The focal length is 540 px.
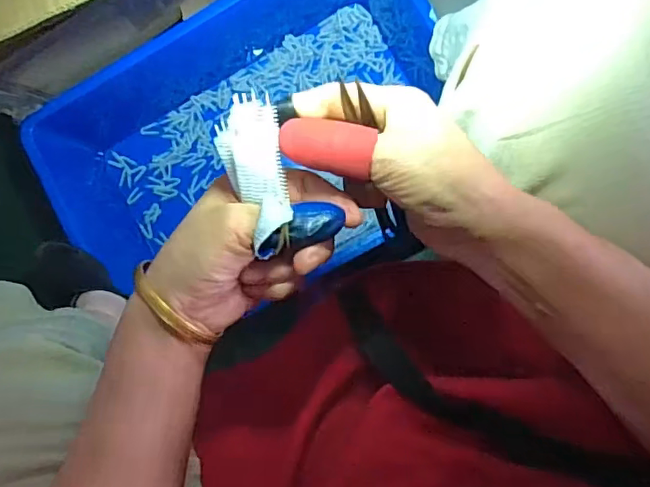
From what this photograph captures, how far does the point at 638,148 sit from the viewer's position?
0.857ft

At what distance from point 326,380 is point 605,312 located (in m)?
0.20

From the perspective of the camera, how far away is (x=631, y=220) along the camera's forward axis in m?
0.27

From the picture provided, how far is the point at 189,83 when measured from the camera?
3.112 ft

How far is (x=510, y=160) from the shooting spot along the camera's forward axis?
29.9cm

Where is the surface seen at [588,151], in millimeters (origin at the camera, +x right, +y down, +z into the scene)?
(126, -45, 272)

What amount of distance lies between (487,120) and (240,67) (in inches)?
29.86

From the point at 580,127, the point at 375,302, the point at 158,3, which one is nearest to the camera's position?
the point at 580,127

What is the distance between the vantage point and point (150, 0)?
2.222 feet

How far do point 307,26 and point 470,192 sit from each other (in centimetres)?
80.2

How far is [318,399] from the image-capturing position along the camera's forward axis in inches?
15.75

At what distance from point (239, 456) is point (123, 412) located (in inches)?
5.19

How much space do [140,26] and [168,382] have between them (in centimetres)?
60.0

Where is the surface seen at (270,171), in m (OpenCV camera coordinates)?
(-0.029, -0.038, 0.278)

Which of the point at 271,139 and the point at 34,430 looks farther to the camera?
the point at 34,430

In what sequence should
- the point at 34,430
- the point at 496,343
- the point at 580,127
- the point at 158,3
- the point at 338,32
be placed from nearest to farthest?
1. the point at 580,127
2. the point at 34,430
3. the point at 496,343
4. the point at 158,3
5. the point at 338,32

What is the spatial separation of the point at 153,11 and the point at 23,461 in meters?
0.60

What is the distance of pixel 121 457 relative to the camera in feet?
0.88

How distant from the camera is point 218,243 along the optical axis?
0.27m

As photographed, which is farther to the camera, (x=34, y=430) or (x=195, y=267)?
(x=34, y=430)

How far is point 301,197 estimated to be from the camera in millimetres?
300

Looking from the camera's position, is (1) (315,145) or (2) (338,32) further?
(2) (338,32)

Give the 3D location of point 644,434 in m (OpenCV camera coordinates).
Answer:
(0.154, 0.092, 0.288)
